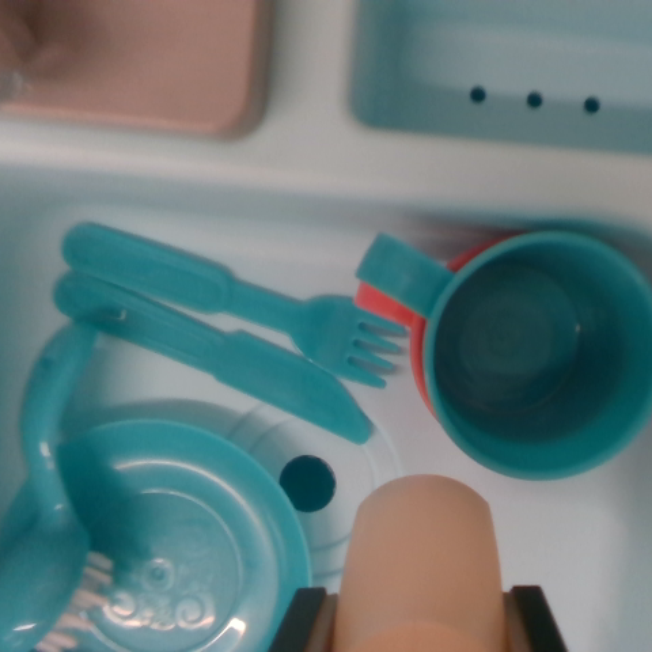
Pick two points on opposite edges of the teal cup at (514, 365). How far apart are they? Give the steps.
Real size: about 5.5 cm
Edges: (512, 238), (516, 476)
Size in the image = sqrt((516 - 512)^2 + (476 - 238)^2) = 238 px
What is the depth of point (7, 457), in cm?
25.4
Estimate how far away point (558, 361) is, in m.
0.235
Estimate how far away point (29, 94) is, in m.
0.177
